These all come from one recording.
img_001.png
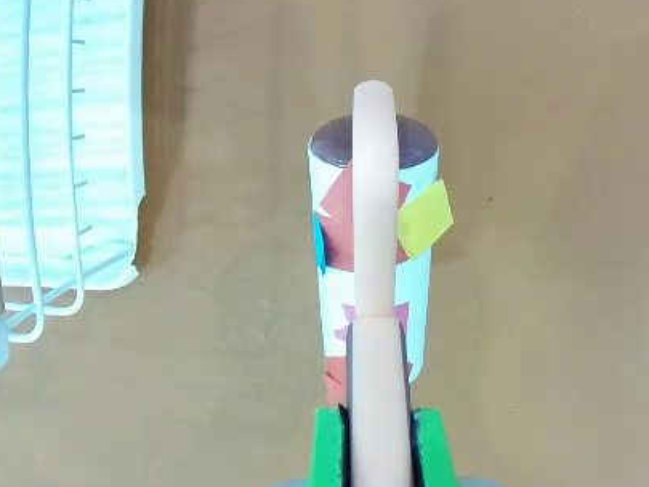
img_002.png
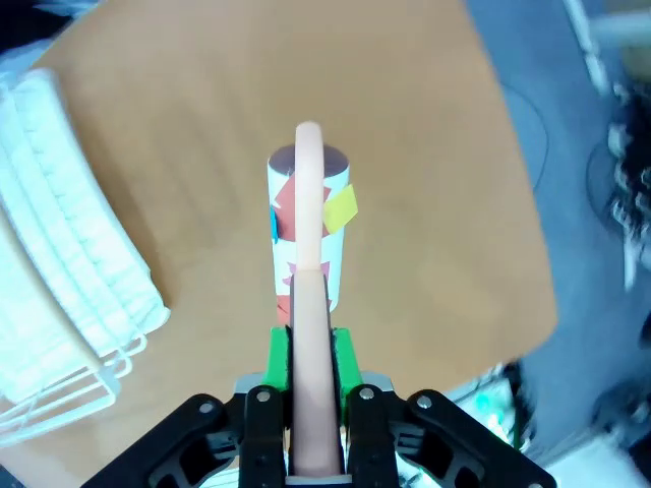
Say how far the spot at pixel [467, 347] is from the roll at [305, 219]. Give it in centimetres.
34.7cm

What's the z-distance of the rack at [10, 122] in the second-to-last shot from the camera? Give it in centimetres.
34.0cm

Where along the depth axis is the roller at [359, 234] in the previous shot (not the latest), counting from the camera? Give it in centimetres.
15.4cm

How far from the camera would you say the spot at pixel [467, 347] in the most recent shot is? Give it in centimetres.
41.9cm

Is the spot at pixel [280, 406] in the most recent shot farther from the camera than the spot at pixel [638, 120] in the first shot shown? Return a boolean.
false

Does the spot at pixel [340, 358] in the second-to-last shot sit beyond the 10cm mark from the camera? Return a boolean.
true

